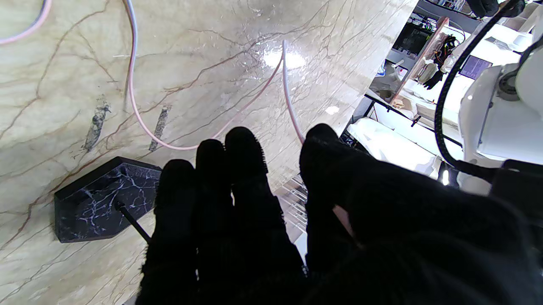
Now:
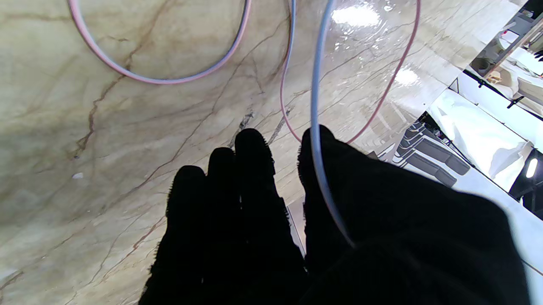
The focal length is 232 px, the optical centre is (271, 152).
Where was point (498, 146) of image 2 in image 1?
[416, 162]
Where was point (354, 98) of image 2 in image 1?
[252, 105]
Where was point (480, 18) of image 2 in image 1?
[359, 42]
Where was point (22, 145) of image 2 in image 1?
out of view
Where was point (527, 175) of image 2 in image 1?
[443, 184]
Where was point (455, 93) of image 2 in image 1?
[375, 121]
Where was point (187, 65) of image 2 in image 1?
out of view
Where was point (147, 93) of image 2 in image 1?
out of view
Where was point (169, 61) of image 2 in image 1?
out of view
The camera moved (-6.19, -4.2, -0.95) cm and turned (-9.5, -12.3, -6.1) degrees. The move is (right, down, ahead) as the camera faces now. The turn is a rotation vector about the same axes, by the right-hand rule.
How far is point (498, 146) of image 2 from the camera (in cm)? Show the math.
Match in image 1: (416, 162)
Lens distortion: small
With the camera's turn undone = (416, 162) rotated by (9.5, 12.3, 6.1) degrees = (497, 143)
Shift in y = 143 - 146 = -3 px, too small to triangulate
Depth by eye: about 332.9 cm
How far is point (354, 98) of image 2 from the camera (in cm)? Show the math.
Match in image 1: (252, 105)
Lens distortion: small
With the camera's turn undone = (252, 105) rotated by (9.5, 12.3, 6.1) degrees = (310, 63)
Shift in x = 310 - 354 = -44 px
Pixels from centre = 310 - 271 = 39 px
Depth = (focal length * move right - pixels from centre * move ahead) / shift = (232 * (-6.19) - 39 * (-0.95)) / (-44) = (-1436.08 - (-37.05)) / (-44) = -1399.03 / (-44) = 31.8 cm
